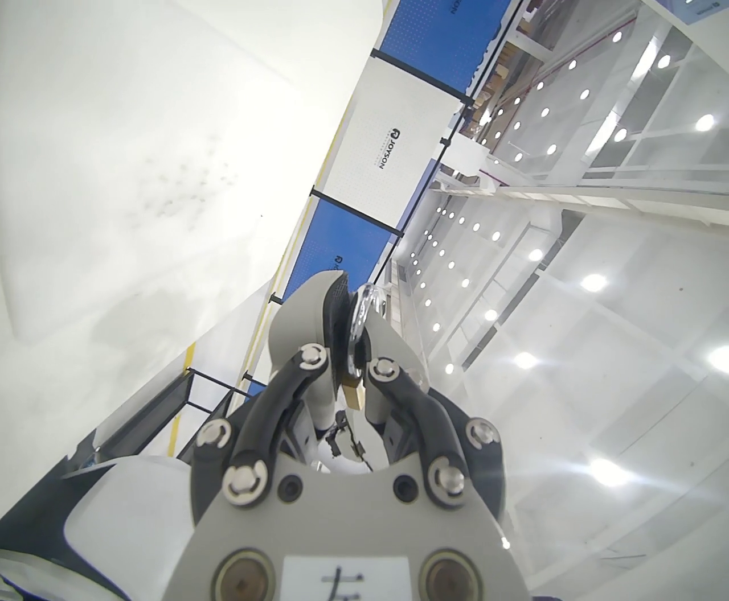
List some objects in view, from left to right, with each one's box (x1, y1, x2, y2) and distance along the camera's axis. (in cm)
- blue partition panel: [282, 200, 390, 301], 332.5 cm
- blue partition panel: [380, 0, 510, 92], 236.6 cm
- ceiling light: [514, 352, 537, 369], 723.9 cm
- ceiling light: [580, 274, 607, 293], 633.6 cm
- ceiling light: [589, 459, 630, 487], 488.1 cm

